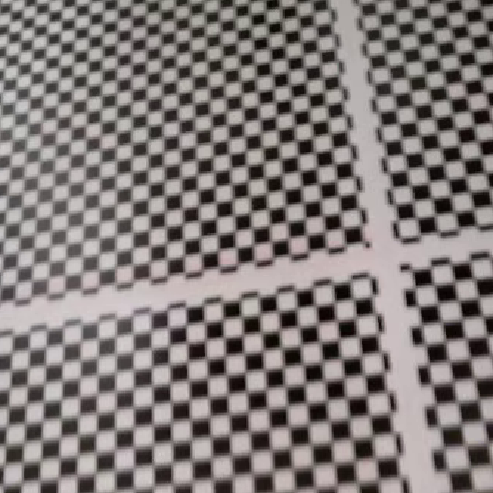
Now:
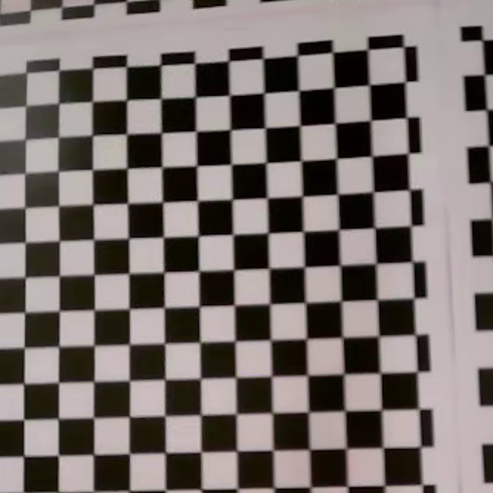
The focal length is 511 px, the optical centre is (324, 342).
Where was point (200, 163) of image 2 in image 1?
[265, 349]
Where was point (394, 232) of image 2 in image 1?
[375, 376]
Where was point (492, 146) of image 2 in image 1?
[424, 325]
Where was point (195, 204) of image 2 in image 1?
[264, 372]
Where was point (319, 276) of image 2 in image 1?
[336, 405]
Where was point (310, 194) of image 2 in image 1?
[327, 360]
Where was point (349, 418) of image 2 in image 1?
[361, 487]
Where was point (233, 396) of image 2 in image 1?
[293, 480]
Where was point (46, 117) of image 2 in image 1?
[181, 333]
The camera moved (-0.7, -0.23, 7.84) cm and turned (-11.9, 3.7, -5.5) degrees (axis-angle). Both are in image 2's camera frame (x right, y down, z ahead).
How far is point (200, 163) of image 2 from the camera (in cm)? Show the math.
Match in image 1: (265, 349)
Lens distortion: small
Corrected for the turn = (265, 349) rotated by (11.9, -3.7, 5.5) degrees = (234, 234)
Disparity in y = 234 − 163 = 71 px
Pixels from centre = 234 − 342 = -108 px
Depth = (focal length × move down − pixels from centre × move ahead) ÷ disparity = (511 × (-0.23) − (-108) × 7.84) ÷ 71 = (-117.53 − (-846.72)) ÷ 71 = 729.19 ÷ 71 = 10.3 cm
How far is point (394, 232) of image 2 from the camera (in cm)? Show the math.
Match in image 1: (375, 376)
Lens distortion: small
Corrected for the turn = (375, 376) rotated by (11.9, -3.7, 5.5) degrees = (344, 273)
Disparity in x = 344 − 394 = -50 px
Pixels from centre = 344 − 324 = 20 px
Depth = (focal length × move right − pixels from centre × move ahead) ÷ disparity = (511 × (-0.7) − 20 × 7.84) ÷ (-50) = (-357.7 − 156.8) ÷ (-50) = -514.5 ÷ (-50) = 10.3 cm
